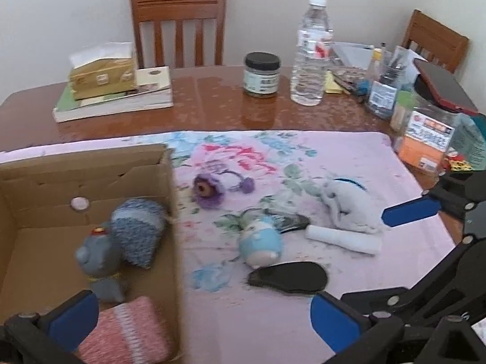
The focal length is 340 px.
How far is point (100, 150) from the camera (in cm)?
34.3
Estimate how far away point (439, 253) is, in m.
0.36
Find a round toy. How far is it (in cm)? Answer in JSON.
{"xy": [260, 243], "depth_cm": 33.5}
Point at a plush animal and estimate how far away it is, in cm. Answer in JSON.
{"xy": [97, 259], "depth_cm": 29.5}
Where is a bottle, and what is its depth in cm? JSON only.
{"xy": [312, 52], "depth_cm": 53.8}
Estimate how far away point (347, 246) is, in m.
0.37
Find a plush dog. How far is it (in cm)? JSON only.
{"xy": [348, 205], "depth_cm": 37.2}
